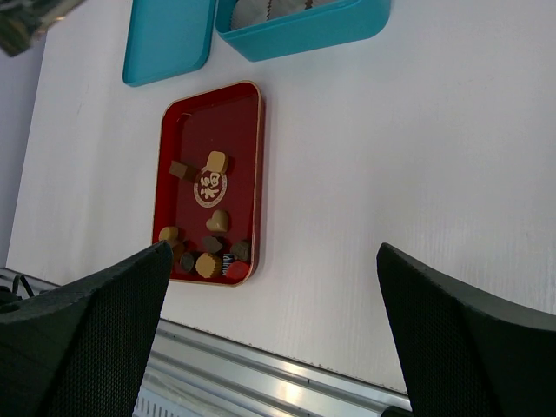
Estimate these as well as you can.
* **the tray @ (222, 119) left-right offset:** 2.8 inches to the left.
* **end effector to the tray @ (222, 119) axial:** 11.3 inches.
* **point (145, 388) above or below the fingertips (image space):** Below.
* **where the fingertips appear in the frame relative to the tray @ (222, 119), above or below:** Below.
